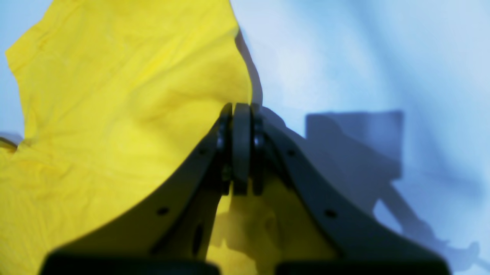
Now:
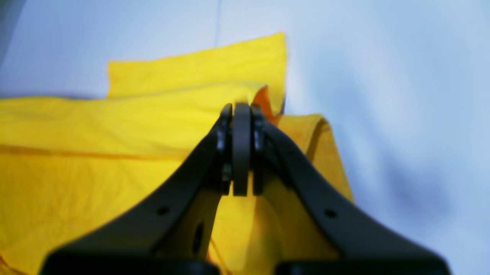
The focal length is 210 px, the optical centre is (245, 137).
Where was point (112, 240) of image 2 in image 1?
on the gripper
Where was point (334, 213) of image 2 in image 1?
on the gripper
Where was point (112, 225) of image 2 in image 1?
on the gripper
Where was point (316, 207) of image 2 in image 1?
on the gripper
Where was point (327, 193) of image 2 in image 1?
on the gripper
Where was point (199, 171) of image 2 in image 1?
on the gripper
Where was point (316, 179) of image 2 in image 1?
on the gripper
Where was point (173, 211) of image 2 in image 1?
on the gripper
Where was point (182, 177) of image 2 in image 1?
on the gripper
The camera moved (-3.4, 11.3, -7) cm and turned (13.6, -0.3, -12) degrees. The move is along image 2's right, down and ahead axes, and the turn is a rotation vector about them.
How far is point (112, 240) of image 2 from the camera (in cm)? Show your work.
Same point in image 1: it moves with the camera, so can't triangulate
Depth by eye ~ 4.8 cm
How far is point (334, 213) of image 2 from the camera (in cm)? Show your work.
Same point in image 1: it moves with the camera, so can't triangulate
Depth by eye ~ 5.8 cm
